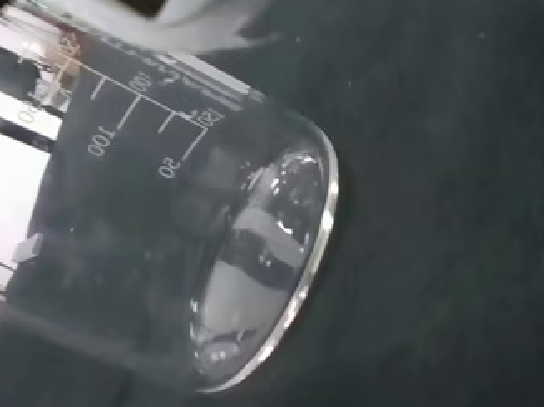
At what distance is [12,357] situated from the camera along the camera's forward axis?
405 millimetres

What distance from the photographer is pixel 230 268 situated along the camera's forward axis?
197 millimetres

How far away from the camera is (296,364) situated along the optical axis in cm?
18.7

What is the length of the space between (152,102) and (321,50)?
0.07 meters

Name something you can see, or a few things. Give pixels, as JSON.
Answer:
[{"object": "held beaker", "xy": [127, 233]}]

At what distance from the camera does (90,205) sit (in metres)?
0.19

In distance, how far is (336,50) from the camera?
240 mm

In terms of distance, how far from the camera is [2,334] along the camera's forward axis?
44.5 cm

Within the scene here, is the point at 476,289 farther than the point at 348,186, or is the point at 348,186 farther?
the point at 348,186

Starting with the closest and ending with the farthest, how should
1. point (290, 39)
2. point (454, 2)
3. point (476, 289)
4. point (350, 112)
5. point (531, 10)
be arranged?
point (476, 289) → point (531, 10) → point (454, 2) → point (350, 112) → point (290, 39)

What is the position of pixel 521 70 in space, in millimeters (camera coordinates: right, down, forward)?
(40, -21, 164)

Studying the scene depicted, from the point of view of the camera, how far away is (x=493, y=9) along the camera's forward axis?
18.1 centimetres

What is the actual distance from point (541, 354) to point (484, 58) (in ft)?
0.21

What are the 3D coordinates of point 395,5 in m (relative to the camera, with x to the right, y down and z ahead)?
(0.027, -0.043, 0.221)

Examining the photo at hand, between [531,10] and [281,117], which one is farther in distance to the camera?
[281,117]

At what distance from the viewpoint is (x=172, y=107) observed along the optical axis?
0.639ft
